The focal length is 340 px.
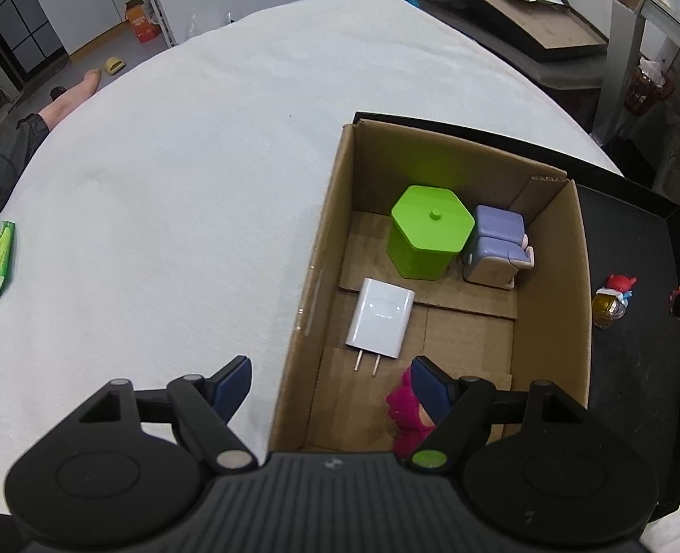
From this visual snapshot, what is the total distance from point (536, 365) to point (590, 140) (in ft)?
1.023

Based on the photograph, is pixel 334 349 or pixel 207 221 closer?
pixel 334 349

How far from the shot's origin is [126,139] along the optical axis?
13.36 inches

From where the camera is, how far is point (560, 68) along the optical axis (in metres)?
0.401

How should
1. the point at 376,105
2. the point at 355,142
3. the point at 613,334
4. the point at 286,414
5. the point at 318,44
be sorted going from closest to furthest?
1. the point at 286,414
2. the point at 355,142
3. the point at 613,334
4. the point at 376,105
5. the point at 318,44

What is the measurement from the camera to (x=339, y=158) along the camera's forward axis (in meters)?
0.170

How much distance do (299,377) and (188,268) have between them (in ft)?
0.538

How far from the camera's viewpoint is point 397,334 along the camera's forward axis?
205 millimetres

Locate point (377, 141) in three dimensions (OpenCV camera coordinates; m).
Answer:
(0.023, -0.081, 0.189)

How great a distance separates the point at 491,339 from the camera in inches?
8.69

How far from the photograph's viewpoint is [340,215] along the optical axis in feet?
0.623

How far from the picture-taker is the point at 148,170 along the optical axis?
31.1cm

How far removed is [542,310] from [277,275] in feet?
0.632

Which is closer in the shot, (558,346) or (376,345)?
(558,346)

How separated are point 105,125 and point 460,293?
1.660ft

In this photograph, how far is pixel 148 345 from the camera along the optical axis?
0.768 ft

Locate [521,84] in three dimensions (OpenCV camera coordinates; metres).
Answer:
(0.238, -0.251, 0.334)

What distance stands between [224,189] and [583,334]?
302 mm

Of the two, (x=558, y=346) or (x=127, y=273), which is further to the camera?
(x=127, y=273)

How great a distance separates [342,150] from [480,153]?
0.084 meters

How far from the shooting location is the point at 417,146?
7.30 inches

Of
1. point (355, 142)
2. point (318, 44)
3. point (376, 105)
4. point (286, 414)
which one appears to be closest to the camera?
point (286, 414)

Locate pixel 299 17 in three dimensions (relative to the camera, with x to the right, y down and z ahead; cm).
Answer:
(-6.4, -43.3, 42.8)
